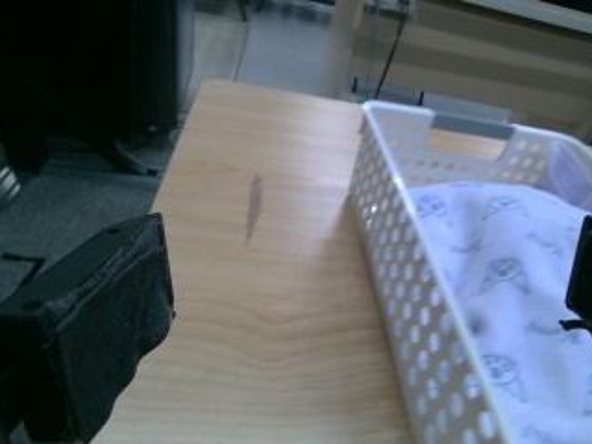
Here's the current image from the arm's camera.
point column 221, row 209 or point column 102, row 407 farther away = point column 221, row 209
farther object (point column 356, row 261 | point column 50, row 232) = point column 50, row 232
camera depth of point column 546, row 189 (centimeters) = 33.8
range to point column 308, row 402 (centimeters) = 20.7
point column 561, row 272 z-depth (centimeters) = 22.5
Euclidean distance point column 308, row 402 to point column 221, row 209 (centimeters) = 15.9
